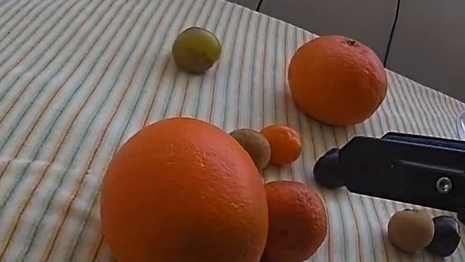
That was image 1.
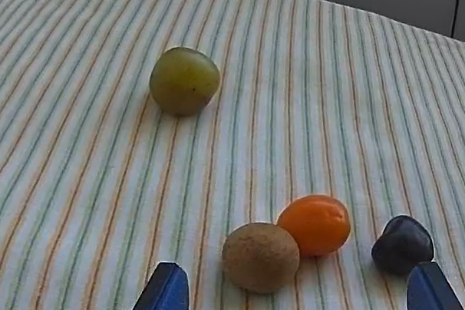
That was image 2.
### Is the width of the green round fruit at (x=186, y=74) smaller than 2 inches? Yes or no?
yes

